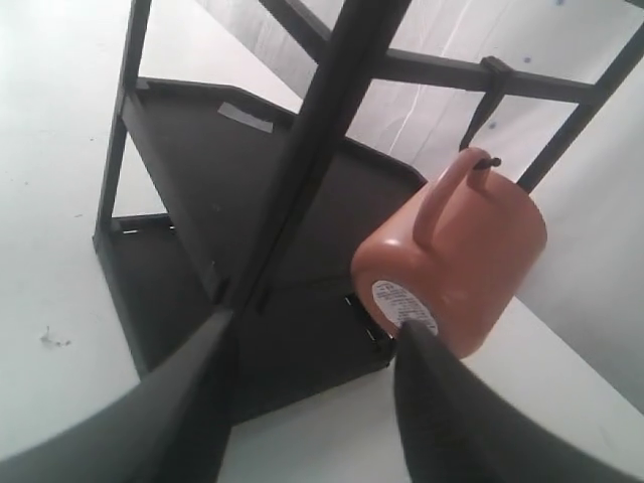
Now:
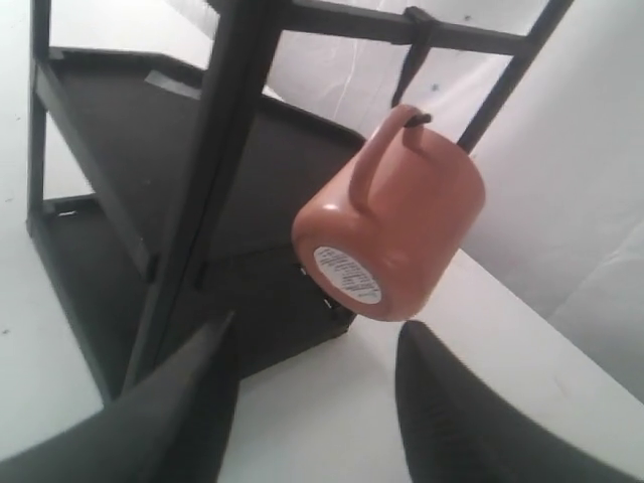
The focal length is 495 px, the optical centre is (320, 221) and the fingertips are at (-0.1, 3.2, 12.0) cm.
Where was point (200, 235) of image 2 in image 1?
[270, 262]
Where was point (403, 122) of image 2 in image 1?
[472, 165]
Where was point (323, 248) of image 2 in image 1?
[382, 281]
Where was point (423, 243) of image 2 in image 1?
[482, 283]
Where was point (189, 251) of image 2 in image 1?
[258, 276]
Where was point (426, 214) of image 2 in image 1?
[487, 255]
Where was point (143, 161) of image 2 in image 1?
[215, 187]
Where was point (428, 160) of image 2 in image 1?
[491, 202]
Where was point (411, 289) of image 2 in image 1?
[467, 327]
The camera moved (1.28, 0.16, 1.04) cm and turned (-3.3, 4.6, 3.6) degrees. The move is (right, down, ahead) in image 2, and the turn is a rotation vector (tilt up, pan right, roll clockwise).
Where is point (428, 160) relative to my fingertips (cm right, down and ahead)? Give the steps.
Same point in image 1: (491, 202)
Lens distortion: small
With the camera's turn undone = (491, 202) rotated by (3.3, -4.6, -3.6) degrees = (446, 165)
Disparity in x = 446 − 428 = 18 px
Pixels from centre = 446 − 320 = 126 px
Depth = (focal length × move right − pixels from centre × move ahead) ÷ disparity = (495 × 1.28 − 126 × 1.04) ÷ 18 = (633.6 − 131.04) ÷ 18 = 502.56 ÷ 18 = 27.9 cm
Right of the camera = (x − centre x) × depth ÷ focal length = (428 − 320) × 27.9 ÷ 495 = 6.1 cm
Down from the camera = (y − centre y) × depth ÷ focal length = (160 − 221) × 27.9 ÷ 495 = -3.4 cm
From the fingertips = (right, down, depth) − fingertips = (6.1, -3.4, 27.9) − (-0.1, 3.2, 12.0) = (6.2, -6.6, 15.9) cm
Would the fingertips close on that exact spot? no
